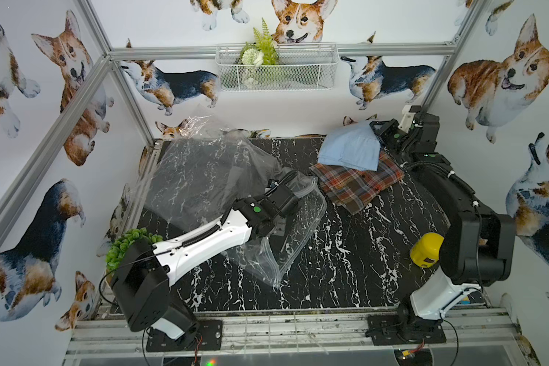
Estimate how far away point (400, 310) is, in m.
0.691
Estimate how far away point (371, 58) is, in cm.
100.3
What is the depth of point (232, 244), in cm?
53.8
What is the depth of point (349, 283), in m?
0.842
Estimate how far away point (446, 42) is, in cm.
94.2
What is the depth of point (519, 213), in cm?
75.0
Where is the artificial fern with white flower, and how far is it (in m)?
(257, 57), 0.829 m
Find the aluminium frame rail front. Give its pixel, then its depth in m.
(492, 329), 0.777 m
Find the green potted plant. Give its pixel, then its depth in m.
(140, 235), 0.759 m
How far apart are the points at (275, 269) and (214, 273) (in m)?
0.208
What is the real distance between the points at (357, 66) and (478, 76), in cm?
38.2
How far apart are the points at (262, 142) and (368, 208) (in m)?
0.529
